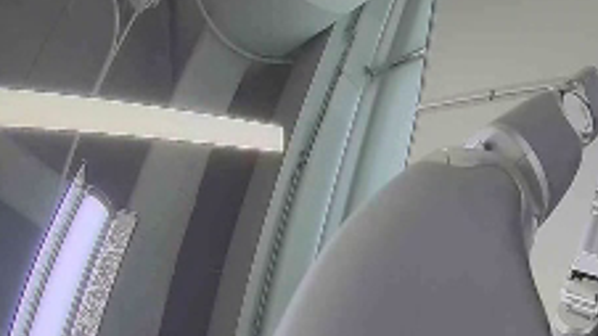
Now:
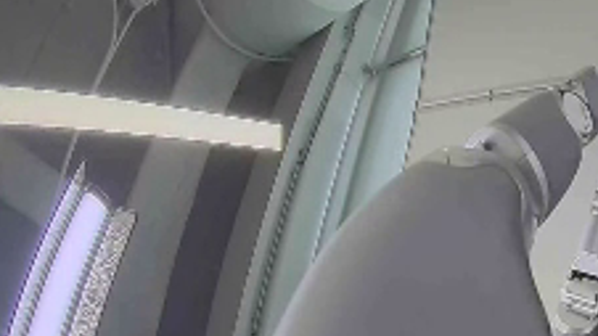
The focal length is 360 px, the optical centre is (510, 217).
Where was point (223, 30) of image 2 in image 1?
[224, 32]
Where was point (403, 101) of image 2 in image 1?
[404, 103]
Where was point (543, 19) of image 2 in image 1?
[544, 20]
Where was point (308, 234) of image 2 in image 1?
[309, 235]
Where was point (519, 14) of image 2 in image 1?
[520, 15]
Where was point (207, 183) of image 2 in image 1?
[208, 186]
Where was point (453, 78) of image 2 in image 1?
[454, 79]
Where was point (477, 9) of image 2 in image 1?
[478, 10]
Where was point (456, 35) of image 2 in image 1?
[457, 36]
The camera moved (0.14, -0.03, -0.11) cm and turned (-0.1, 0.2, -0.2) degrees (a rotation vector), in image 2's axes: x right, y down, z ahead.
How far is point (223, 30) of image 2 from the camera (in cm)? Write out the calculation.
Same point in image 1: (224, 32)
Lens distortion: too large to triangulate
Estimated depth ≈ 151.9 cm
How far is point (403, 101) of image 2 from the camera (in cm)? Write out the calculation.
Same point in image 1: (404, 103)
Lens distortion: too large to triangulate
Estimated depth ≈ 197.2 cm
